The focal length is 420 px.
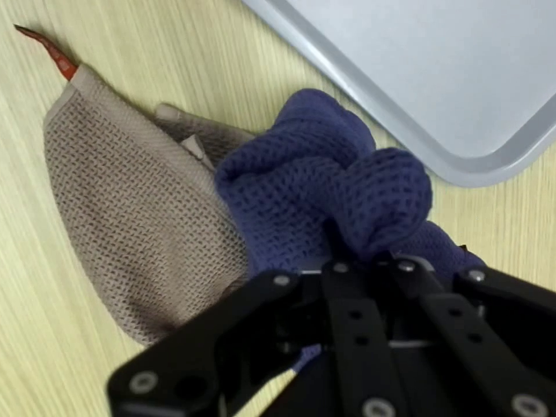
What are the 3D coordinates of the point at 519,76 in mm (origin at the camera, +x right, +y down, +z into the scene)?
(179, -98, 317)

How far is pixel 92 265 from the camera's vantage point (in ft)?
1.01

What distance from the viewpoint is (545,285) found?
39.6 cm

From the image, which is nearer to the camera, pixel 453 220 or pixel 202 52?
pixel 202 52

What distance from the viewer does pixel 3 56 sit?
283 mm

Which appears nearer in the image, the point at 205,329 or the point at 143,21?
the point at 205,329

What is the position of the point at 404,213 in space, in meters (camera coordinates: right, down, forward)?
(0.040, 0.002, 0.135)

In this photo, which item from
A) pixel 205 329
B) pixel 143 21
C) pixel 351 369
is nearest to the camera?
pixel 351 369

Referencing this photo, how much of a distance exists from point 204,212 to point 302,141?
131mm

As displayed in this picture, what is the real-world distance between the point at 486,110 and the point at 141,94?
0.842 feet

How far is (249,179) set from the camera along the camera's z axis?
0.17 metres

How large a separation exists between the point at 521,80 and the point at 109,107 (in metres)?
0.30

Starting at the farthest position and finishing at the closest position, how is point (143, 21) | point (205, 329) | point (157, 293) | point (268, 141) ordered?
1. point (157, 293)
2. point (143, 21)
3. point (268, 141)
4. point (205, 329)

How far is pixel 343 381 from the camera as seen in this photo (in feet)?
0.25

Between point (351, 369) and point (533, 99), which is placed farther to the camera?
point (533, 99)

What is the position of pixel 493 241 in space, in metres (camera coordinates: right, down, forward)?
(0.187, 0.028, 0.372)

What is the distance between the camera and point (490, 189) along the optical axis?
13.90 inches

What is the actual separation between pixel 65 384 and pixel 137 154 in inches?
9.56

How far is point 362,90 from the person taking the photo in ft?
0.96

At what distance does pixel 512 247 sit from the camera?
376 millimetres

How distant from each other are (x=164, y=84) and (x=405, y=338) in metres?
0.25

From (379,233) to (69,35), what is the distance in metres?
0.26

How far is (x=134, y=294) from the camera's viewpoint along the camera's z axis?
31.7 cm
